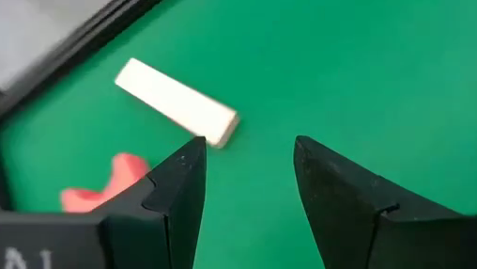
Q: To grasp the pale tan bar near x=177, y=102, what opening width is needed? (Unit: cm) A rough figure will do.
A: approximately 3 cm
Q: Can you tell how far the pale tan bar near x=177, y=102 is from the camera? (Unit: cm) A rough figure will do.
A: approximately 26 cm
